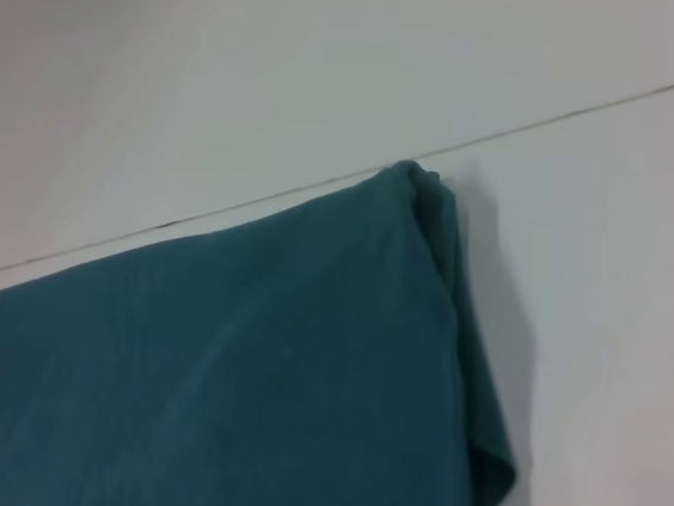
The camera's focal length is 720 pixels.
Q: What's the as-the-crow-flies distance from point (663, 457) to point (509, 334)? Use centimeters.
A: 7.6
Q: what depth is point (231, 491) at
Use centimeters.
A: 30.4
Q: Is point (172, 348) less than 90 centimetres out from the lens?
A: Yes
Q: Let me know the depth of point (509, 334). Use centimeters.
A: 30.3
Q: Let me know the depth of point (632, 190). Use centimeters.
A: 32.4
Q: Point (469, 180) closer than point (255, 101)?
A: Yes
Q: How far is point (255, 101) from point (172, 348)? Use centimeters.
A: 20.5
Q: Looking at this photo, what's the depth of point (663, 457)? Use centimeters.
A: 24.8
